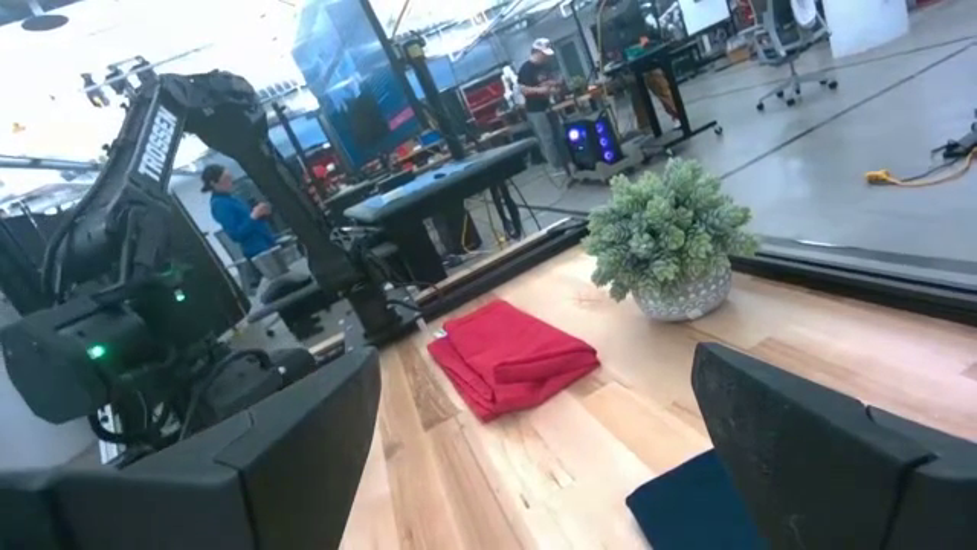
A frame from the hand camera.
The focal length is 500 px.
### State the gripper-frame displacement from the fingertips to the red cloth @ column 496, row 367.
0.4 cm to the left / 18.8 cm down / 31.1 cm forward

